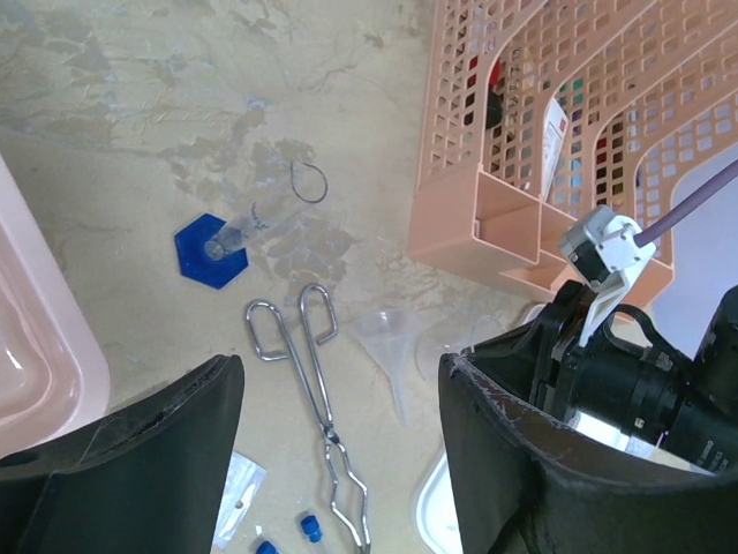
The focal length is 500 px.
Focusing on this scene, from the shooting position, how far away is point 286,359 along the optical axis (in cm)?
39.6

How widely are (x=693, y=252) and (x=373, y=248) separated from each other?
19.29 inches

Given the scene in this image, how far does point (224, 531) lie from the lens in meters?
0.348

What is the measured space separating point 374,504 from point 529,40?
494 mm

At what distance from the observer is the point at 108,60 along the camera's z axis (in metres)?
0.356

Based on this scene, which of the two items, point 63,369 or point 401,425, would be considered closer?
point 63,369

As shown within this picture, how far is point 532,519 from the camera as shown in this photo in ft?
0.227

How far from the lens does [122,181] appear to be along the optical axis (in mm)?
348

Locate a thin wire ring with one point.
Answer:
[309, 181]

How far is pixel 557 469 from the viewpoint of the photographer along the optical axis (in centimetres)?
6.6

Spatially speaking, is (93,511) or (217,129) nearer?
(93,511)

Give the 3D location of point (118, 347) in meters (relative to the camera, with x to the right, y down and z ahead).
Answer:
(-0.169, 0.048, 0.331)

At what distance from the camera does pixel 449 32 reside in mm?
524

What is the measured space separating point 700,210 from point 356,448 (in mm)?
565

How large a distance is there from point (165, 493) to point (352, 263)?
0.359 meters

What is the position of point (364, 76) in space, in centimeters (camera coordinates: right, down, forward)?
(-0.4, -19.5, 48.5)

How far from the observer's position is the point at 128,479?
7.5cm

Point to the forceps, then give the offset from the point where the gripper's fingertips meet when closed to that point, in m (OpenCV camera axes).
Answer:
(330, 435), offset (-0.022, 0.102, 0.251)

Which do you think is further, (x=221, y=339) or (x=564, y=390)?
(x=221, y=339)
